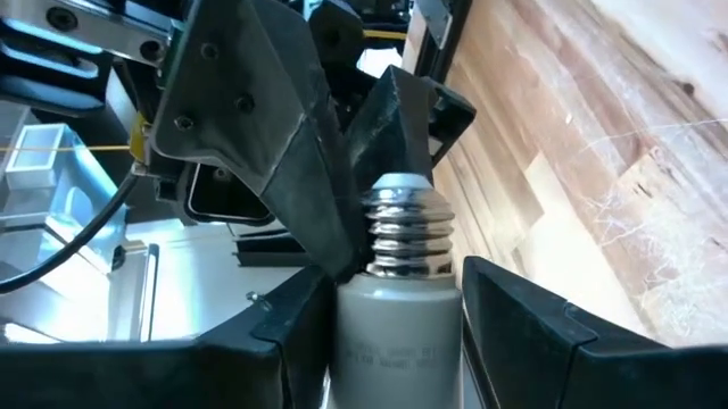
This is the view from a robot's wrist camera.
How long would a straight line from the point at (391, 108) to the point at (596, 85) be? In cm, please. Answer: 25.6 centimeters
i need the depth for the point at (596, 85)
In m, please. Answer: Approximately 0.302 meters.
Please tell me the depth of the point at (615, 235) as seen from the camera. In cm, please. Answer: It's 30.2 centimeters away.
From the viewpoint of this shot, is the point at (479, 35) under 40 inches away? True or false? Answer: true
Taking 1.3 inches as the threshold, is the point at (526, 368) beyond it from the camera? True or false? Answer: true
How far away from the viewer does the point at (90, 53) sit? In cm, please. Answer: The depth is 11.0 centimeters.
